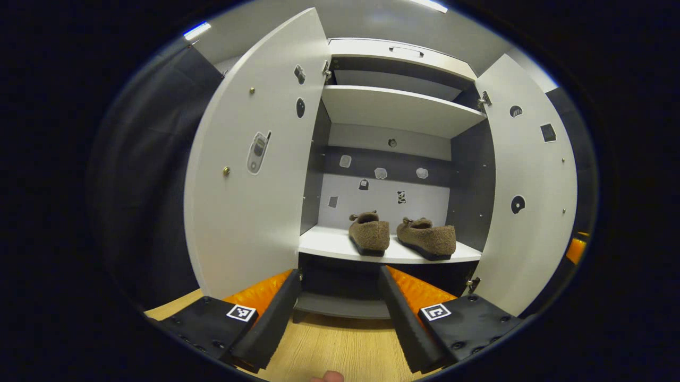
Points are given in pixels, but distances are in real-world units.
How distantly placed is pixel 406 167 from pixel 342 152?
10.88 inches

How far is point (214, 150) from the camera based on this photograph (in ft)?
0.401

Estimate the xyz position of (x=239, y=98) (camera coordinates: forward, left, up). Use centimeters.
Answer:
(13.1, 10.6, 11.5)

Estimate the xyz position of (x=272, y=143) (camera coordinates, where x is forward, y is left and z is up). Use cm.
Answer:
(22.4, 9.7, 8.3)

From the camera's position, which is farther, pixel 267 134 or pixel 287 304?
pixel 267 134

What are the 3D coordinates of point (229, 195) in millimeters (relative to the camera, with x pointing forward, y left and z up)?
(154, 116, -2)

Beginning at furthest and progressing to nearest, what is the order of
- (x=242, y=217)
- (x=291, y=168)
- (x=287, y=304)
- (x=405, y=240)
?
(x=405, y=240), (x=291, y=168), (x=242, y=217), (x=287, y=304)

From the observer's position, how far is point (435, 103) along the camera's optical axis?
37.3 cm

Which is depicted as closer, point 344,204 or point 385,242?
point 385,242

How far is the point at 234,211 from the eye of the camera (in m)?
0.164

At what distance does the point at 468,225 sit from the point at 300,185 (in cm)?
58.0

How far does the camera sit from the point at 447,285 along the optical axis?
455 mm

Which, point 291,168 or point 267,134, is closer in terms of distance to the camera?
point 267,134

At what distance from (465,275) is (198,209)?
26.32 inches

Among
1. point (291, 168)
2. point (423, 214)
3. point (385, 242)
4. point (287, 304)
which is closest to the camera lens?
point (287, 304)

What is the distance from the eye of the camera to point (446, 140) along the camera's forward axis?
635 millimetres

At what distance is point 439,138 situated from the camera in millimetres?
638

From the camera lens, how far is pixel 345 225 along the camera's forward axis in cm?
69.0

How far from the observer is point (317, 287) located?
1.743 ft

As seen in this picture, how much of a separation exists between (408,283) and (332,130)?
0.698 metres

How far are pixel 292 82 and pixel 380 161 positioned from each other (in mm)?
512

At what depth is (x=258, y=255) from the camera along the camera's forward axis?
0.720 ft

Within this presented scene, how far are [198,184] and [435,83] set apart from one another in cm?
76.4
